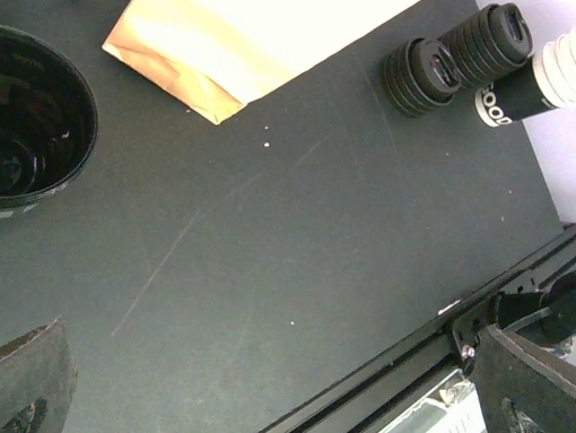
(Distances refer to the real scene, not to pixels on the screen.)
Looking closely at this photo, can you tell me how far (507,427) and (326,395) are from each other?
1.087 ft

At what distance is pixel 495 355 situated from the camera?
8.9cm

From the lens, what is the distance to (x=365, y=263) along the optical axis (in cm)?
45.3

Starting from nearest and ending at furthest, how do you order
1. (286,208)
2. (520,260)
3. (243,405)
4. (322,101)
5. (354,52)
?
(243,405) < (286,208) < (322,101) < (354,52) < (520,260)

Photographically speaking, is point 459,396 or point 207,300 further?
point 459,396

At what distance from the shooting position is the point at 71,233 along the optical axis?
0.302 meters

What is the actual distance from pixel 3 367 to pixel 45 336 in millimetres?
12

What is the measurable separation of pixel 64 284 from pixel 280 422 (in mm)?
201

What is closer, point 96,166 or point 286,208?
point 96,166

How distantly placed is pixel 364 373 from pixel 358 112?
0.899ft

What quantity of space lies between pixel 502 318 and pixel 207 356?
0.354 m

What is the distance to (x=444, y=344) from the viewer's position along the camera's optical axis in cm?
49.5

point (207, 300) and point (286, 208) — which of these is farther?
point (286, 208)

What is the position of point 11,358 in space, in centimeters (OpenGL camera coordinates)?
(-4.6, -2.4, -7.3)

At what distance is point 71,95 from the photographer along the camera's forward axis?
233 millimetres

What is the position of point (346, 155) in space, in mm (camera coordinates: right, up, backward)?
(61, 65, -470)

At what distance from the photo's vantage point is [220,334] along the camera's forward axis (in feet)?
1.150

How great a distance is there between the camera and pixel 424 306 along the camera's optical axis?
1.604 ft

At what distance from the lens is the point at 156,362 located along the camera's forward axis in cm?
31.8

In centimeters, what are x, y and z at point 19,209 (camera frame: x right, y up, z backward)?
(-15.0, 0.4, -24.1)

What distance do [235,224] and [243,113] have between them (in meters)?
0.106

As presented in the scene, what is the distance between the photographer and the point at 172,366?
0.323 m

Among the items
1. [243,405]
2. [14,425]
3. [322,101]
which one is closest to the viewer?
[14,425]
